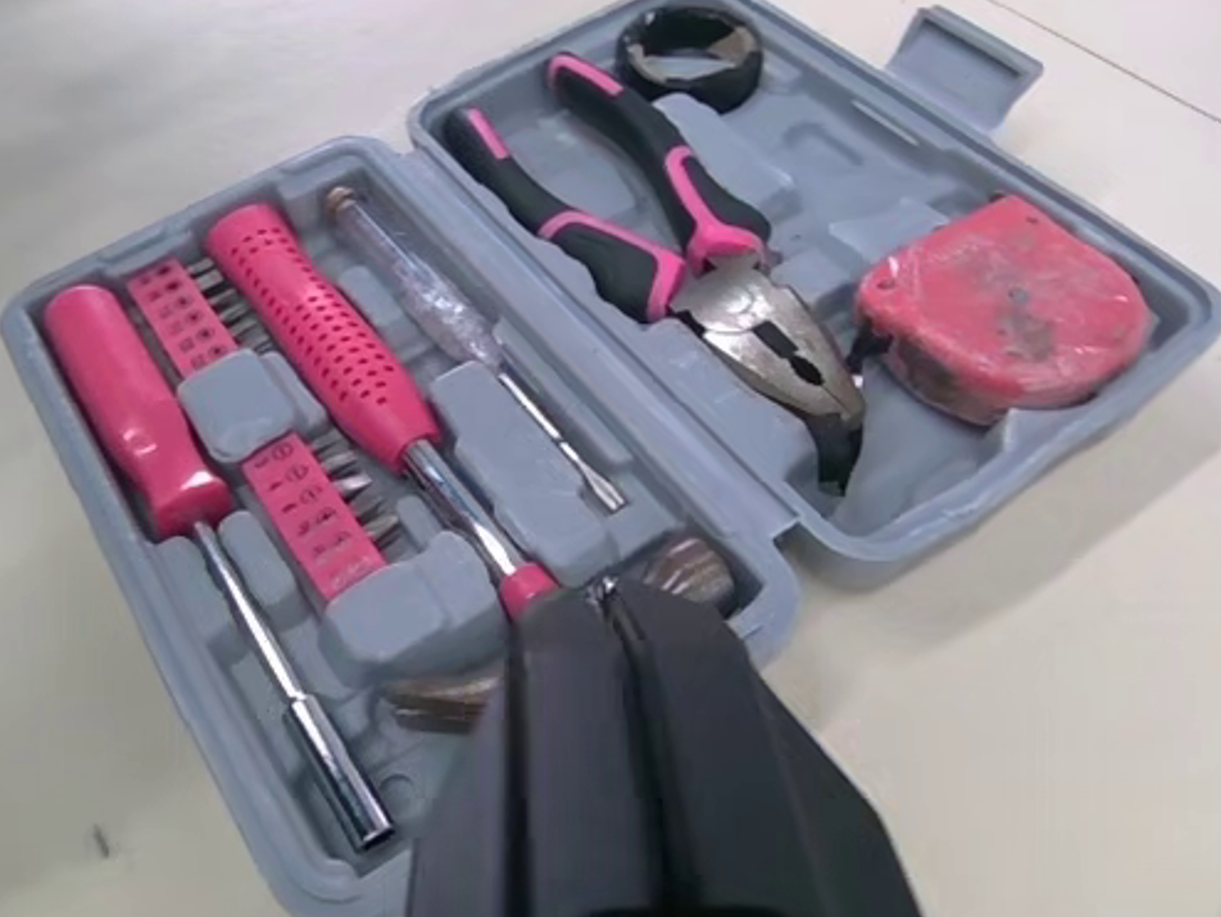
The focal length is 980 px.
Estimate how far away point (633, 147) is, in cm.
28.5
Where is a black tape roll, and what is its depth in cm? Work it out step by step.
Position in the image: (661, 33)
Edge pixels: (618, 42), (759, 66)
Size in pixels = √((759 - 618)² + (66 - 42)²) = 143 px
True size ≈ 4.5 cm
Distance = focal length × true size / size in pixels = 980 × 4.5 / 143 = 30.8 cm
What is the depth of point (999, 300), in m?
0.233
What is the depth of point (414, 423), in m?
0.234
